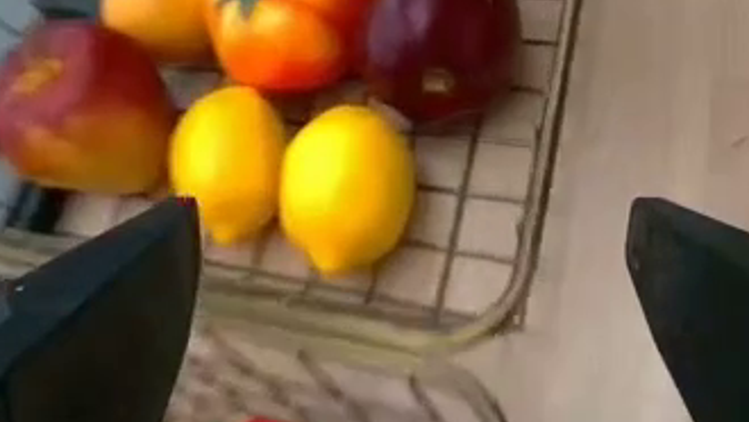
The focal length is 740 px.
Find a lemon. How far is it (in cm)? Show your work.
Position in the image: (346, 189)
Edges: (347, 105), (347, 271)
Apparent size = 271 - 105 = 166 px
Real size: about 6.4 cm
Distance = focal length * real size / apparent size = 740 * 6.4 / 166 = 28.5 cm
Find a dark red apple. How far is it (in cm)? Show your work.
Position in the image: (443, 30)
Edges: (371, 14), (518, 39)
Apparent size = sqrt((518 - 371)^2 + (39 - 14)^2) = 149 px
Real size: about 5.9 cm
Distance = focal length * real size / apparent size = 740 * 5.9 / 149 = 29.3 cm
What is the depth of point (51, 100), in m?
0.306
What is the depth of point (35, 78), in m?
0.316
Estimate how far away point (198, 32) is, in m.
0.347
